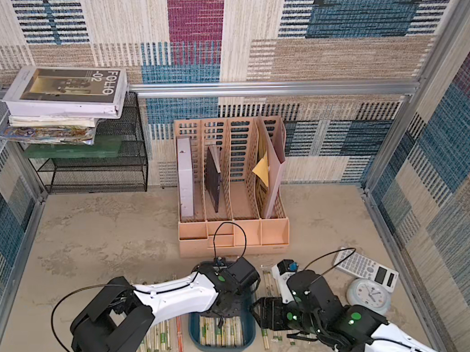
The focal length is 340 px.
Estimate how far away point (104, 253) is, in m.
1.07
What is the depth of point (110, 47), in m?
0.88
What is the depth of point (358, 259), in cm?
102.9
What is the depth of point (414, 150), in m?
1.02
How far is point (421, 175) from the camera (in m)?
0.99
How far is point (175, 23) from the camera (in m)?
0.84
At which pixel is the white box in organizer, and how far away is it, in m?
(184, 146), 1.058 m
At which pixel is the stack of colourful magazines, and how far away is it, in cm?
(48, 130), 84.3 cm
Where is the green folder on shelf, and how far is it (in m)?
(99, 149), 0.964 m
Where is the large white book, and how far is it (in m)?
(74, 92), 0.850 m
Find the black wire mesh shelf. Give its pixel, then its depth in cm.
(128, 173), 122.1 cm
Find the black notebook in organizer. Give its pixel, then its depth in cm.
(213, 172), 103.6 cm
